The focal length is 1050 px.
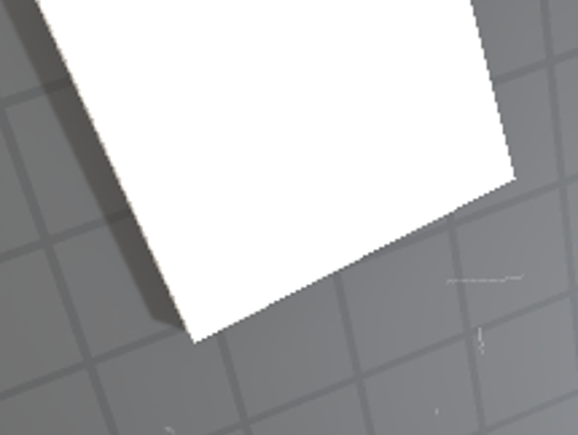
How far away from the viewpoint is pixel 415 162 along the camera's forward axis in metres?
0.256

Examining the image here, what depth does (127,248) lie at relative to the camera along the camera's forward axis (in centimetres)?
24.2

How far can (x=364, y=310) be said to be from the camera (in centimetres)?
27.2

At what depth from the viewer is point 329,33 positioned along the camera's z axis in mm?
238

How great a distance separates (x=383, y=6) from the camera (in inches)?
9.48

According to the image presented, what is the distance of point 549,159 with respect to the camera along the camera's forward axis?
279 mm

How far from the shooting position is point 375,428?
285mm

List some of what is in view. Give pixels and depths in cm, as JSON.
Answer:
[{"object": "tile", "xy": [286, 71], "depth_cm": 23.7}]

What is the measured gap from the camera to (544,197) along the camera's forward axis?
0.925 ft
